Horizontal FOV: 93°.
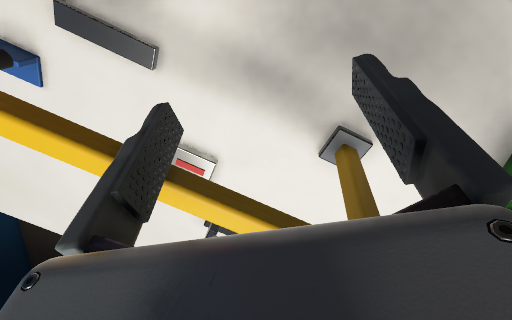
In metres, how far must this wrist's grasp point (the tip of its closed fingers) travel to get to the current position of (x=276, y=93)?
0.16

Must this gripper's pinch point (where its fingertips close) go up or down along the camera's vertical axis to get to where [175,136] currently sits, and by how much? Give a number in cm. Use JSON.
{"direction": "down", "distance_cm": 2.2}

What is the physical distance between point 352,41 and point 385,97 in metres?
0.20

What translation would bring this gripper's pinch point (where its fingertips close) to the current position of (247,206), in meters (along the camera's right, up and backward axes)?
(-0.007, -0.067, -0.017)

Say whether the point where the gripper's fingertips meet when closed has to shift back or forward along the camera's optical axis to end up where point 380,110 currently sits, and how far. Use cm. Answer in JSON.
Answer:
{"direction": "back", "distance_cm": 4.4}

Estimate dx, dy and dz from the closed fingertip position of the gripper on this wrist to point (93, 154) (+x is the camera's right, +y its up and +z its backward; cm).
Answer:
(-9.7, -3.3, -0.1)

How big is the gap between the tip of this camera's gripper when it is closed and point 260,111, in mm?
173

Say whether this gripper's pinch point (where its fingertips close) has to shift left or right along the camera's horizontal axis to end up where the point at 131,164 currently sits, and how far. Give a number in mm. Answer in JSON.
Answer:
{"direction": "left", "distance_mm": 55}

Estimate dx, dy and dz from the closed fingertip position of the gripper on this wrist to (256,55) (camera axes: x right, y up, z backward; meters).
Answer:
(-0.001, 0.083, -0.133)

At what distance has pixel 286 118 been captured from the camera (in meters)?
0.31

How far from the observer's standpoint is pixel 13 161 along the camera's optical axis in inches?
17.36

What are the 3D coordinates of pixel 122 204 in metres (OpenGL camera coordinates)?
(-0.054, -0.018, -0.098)

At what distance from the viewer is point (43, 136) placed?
14.0 cm

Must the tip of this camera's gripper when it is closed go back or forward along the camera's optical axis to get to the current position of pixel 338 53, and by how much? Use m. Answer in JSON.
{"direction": "forward", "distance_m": 0.119}

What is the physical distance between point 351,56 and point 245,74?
119 millimetres

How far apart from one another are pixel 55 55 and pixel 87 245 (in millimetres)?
349

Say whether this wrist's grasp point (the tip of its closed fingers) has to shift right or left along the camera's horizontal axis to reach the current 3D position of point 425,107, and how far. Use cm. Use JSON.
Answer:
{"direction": "right", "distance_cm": 5.6}

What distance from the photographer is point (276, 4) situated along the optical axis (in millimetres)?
245

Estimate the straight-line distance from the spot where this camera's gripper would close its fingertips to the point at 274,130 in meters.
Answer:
0.18

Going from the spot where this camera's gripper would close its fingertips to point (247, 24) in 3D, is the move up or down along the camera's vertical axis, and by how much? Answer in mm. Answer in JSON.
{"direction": "up", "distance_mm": 109}
